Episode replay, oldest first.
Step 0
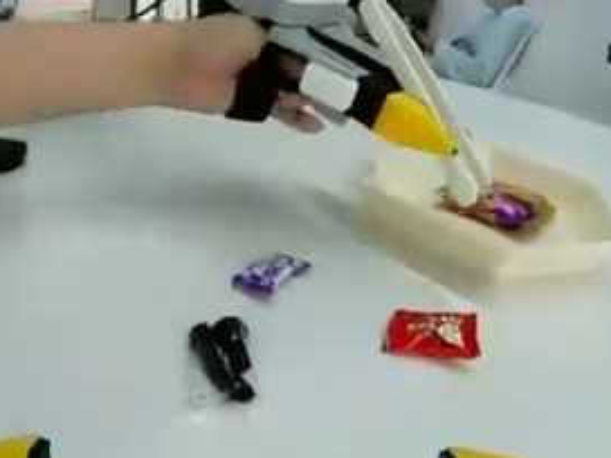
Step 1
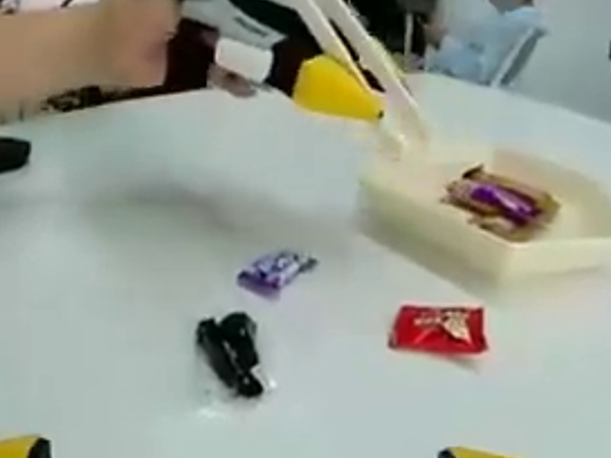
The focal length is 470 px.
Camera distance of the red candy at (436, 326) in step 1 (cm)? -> 21.2 centimeters.
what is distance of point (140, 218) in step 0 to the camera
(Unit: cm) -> 31.7 centimeters.
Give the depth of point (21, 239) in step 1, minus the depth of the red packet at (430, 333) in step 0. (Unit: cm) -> 6.7 centimeters.
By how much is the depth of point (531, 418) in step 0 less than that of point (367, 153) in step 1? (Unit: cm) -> 30.2 centimeters.
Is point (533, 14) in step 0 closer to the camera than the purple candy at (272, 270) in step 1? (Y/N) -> N.
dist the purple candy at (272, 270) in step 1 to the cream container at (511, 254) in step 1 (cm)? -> 13.3 centimeters.
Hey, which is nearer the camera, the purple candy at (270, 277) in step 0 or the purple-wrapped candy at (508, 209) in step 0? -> The purple candy.
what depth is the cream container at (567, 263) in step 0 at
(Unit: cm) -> 25.9 centimeters.
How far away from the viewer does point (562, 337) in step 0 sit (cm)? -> 22.4 centimeters.
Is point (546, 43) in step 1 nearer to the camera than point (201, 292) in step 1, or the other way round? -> Point (201, 292) in step 1.
